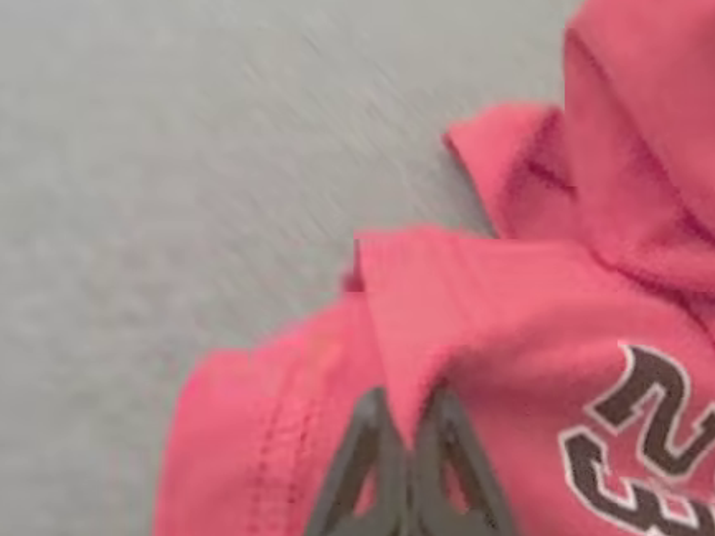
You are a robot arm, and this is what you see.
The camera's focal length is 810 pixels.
Who is nearer to the camera, the surface at (489,218) or the surface at (605,35)?
=> the surface at (605,35)
The surface at (679,434) — depth?
=> approximately 5.1 inches
The surface at (639,307) is how far from the camera?
=> approximately 5.6 inches
Please estimate how far the surface at (606,287) lies from the surface at (28,444).
=> approximately 4.2 inches
Let me know whether the surface at (28,444) is farther from the camera than 8 inches.
=> no
